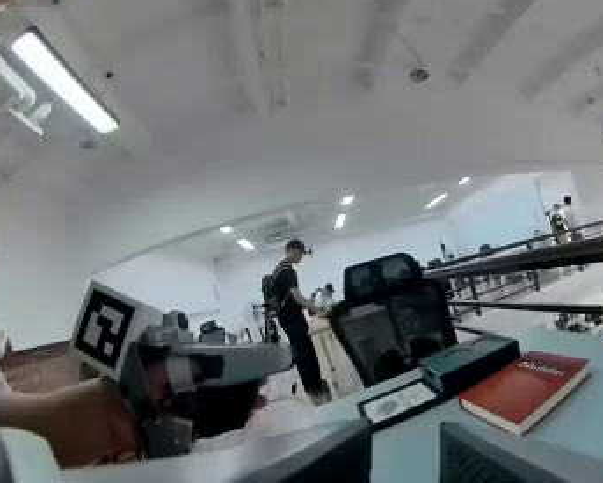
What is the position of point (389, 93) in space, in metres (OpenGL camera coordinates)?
(1.048, 2.077, -3.408)

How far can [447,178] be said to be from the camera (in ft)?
10.547

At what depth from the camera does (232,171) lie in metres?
3.326

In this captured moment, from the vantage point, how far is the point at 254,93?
3.050m

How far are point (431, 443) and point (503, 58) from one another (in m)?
4.570

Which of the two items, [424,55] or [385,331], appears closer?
[385,331]

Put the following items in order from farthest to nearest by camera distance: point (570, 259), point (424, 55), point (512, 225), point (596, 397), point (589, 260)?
point (512, 225)
point (424, 55)
point (570, 259)
point (589, 260)
point (596, 397)

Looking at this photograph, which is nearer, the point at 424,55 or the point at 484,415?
the point at 484,415

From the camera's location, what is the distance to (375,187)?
3218 mm

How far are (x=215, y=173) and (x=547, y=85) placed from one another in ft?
16.175

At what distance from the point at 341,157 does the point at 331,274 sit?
2.668 m

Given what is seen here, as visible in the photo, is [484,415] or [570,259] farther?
[570,259]

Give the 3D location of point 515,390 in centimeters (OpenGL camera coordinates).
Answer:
(38.8, -28.2, -33.3)

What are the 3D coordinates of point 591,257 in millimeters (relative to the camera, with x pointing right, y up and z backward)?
(806, -4, -457)

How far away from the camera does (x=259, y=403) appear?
0.250 m

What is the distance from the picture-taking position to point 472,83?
3.316 meters

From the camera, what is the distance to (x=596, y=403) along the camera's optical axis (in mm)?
202

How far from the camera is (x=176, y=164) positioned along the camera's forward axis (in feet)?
11.124

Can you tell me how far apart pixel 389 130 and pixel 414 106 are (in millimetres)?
582

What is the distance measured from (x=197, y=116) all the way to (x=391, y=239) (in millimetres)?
3836

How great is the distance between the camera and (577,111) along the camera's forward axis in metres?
3.110

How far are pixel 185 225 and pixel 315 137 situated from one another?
1812 millimetres

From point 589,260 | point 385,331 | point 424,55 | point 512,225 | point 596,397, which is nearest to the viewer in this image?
point 596,397
